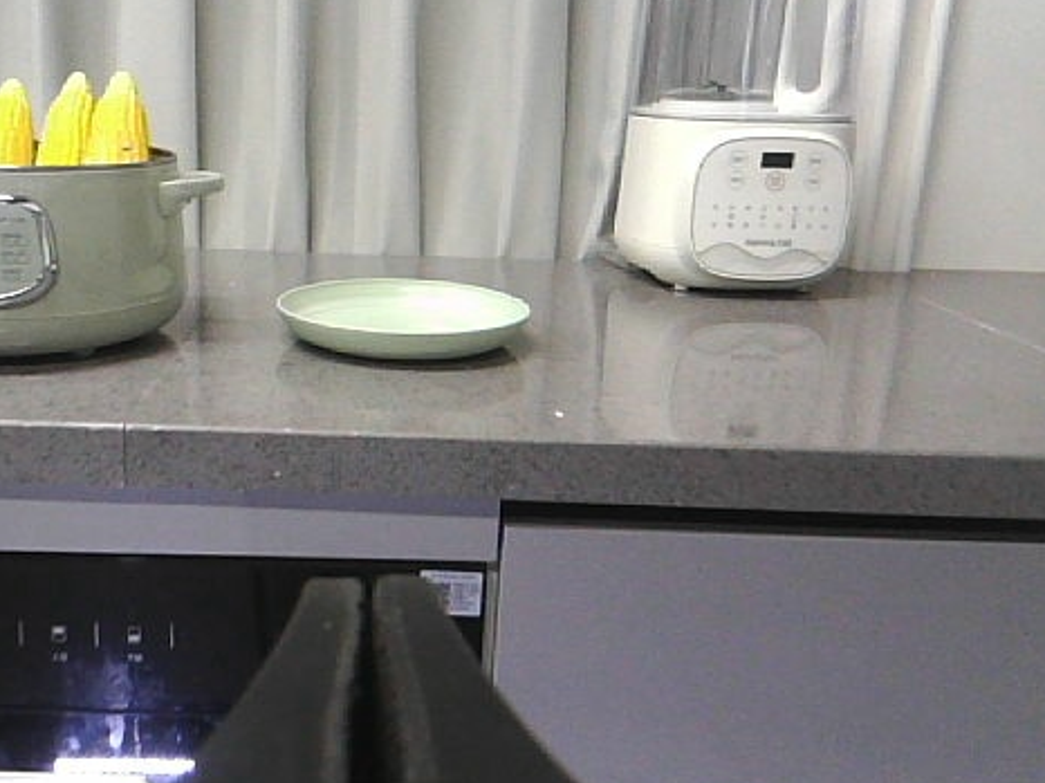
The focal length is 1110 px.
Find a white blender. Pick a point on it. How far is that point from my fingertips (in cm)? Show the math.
Where the fingertips would meet: at (374, 662), depth: about 12.0 cm
White blender: at (734, 198), depth: about 105.4 cm
Forward = object depth - fingertip depth = 105.4 - 12.0 = 93.4 cm
Right of the fingertips: about 34.0 cm
Down from the fingertips: about -20.5 cm
Total distance = sqrt(forward^2 + right^2 + down^2) = sqrt(93.4^2 + 34.0^2 + (-20.5)^2) = 101.5 cm
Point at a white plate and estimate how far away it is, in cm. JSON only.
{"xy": [335, 304], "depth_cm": 93.7}
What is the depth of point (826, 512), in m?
0.67
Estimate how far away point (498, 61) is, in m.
1.21
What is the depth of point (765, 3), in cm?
114.2
